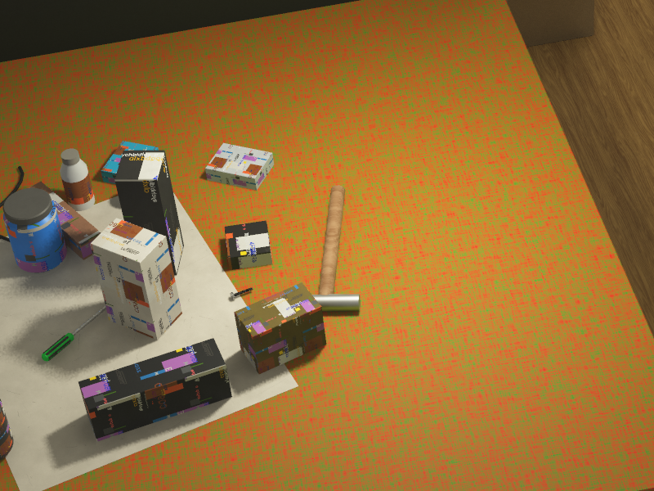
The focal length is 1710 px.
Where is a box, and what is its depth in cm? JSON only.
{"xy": [136, 278], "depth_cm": 262.3}
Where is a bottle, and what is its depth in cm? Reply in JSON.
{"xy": [76, 181], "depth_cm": 291.3}
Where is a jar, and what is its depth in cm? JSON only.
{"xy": [34, 230], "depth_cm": 278.0}
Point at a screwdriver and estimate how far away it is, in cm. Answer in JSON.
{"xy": [66, 340], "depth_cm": 270.5}
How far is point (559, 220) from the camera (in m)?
2.824
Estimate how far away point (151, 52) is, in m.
3.289
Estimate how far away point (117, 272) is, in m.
2.642
